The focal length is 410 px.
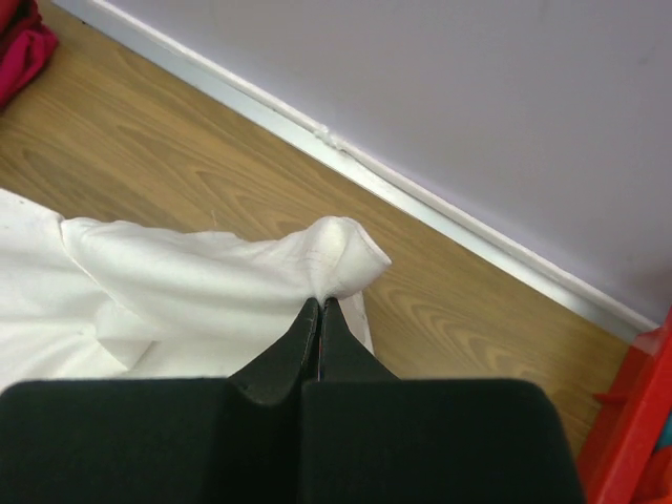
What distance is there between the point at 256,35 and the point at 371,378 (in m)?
0.31

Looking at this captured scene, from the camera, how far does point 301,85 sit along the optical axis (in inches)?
13.36

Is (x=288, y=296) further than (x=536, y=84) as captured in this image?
No

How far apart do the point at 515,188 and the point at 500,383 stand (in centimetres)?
27.4

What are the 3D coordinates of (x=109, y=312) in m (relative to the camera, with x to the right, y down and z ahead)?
(-0.154, 0.039, 0.275)

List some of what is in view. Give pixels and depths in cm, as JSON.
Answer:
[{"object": "white skirting strip", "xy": [441, 205], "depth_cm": 33.5}]

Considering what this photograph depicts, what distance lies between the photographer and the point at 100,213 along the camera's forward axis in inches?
14.01

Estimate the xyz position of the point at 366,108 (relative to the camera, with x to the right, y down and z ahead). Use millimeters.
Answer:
(21, -109, 309)

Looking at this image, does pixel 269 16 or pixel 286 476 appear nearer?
pixel 286 476

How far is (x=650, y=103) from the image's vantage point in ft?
0.57

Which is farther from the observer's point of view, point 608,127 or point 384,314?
point 384,314

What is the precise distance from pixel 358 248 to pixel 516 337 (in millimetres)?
203

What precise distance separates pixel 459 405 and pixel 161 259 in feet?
0.67

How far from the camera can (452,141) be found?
0.28m

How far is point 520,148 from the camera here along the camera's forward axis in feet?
0.80

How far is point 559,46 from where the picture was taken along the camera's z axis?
0.18 meters

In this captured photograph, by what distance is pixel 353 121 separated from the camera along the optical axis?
338mm

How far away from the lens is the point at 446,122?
26.4 centimetres
